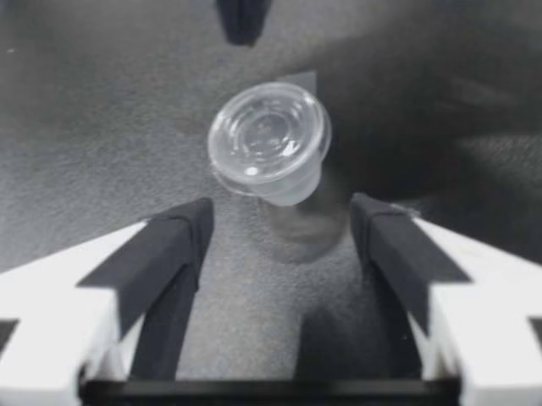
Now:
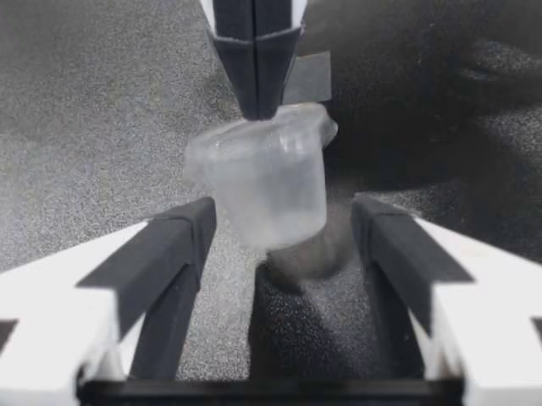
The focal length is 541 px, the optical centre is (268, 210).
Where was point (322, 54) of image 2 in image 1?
[309, 73]
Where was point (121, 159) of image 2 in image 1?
[136, 155]
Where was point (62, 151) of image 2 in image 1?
[84, 149]
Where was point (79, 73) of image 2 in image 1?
[103, 85]
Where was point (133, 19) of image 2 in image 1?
[153, 43]
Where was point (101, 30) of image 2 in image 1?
[124, 52]
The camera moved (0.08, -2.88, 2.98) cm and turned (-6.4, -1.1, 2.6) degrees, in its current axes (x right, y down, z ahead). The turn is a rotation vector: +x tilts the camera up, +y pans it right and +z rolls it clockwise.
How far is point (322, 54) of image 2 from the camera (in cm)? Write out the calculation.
Same point in image 1: (309, 73)
Lens distortion: small
Corrected for the turn = (309, 73) rotated by (6.4, 1.1, -2.6) degrees = (313, 4)
Disparity in y = 4 - 54 = -50 px
Pixels from centre = 4 - 210 = -206 px
Depth = (focal length · move down - pixels from centre · move ahead) / disparity = (541 · (-2.88) - (-206) · 2.98) / (-50) = (-1558.08 - (-613.88)) / (-50) = -944.2 / (-50) = 18.9 cm
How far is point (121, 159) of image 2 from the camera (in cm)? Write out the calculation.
Same point in image 1: (136, 155)
Lens distortion: small
Corrected for the turn = (136, 155) rotated by (6.4, 1.1, -2.6) degrees = (141, 99)
Disparity in y = 99 - 159 = -60 px
Pixels from centre = 99 - 210 = -111 px
Depth = (focal length · move down - pixels from centre · move ahead) / disparity = (541 · (-2.88) - (-111) · 2.98) / (-60) = (-1558.08 - (-330.78)) / (-60) = -1227.3 / (-60) = 20.5 cm
